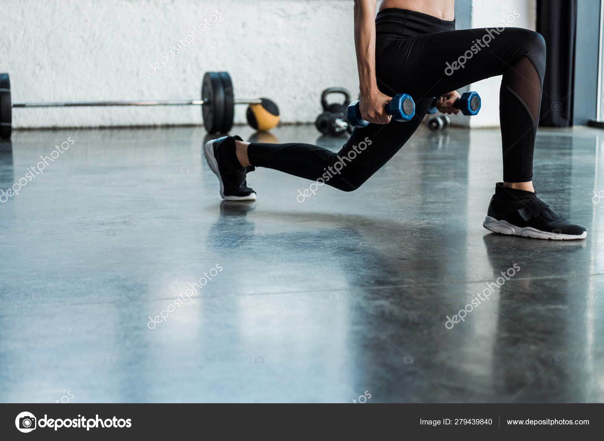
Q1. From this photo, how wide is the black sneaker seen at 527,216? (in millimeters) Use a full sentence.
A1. The physical width of the black sneaker seen at 527,216 comes out to 117 mm.

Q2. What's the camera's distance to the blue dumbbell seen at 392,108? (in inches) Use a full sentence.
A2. From where the picture was taken, the blue dumbbell seen at 392,108 is about 106.0 in away.

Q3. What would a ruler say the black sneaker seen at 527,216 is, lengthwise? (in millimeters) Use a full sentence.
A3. The length of the black sneaker seen at 527,216 is about 272 mm.

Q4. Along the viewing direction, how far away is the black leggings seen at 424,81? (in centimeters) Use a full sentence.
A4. The black leggings seen at 424,81 is at a depth of 281.5 cm.

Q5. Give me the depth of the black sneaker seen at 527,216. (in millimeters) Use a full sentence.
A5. The distance from the camera to the black sneaker seen at 527,216 is 2840 mm.

